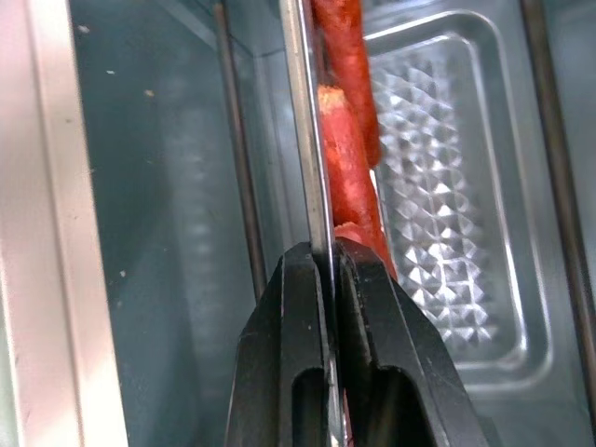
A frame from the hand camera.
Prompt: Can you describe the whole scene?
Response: A gripper reaches into a grey metal container, with a thin shiny strip running up the middle of the view. Reddish, elongated items sit beside the strip, near a shiny panel with a bumpy texture. Dark rods run along both sides, and a pale edge is visible on the left.

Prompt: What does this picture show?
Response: It shows a close view from a gripper over a metal container, with reddish, sausage-like items beside a thin metal strip.

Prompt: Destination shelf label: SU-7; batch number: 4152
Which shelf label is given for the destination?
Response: SU-7

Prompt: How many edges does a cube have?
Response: A cube has twelve edges.

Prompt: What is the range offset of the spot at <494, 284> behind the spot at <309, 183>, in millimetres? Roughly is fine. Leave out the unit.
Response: 197

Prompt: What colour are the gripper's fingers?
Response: The gripper's fingers are black.

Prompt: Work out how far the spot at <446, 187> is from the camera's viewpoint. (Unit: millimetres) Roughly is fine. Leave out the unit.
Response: 286

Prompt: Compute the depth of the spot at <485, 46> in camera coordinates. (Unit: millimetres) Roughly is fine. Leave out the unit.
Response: 265

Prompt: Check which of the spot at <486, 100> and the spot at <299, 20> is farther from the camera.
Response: spot at <486, 100>

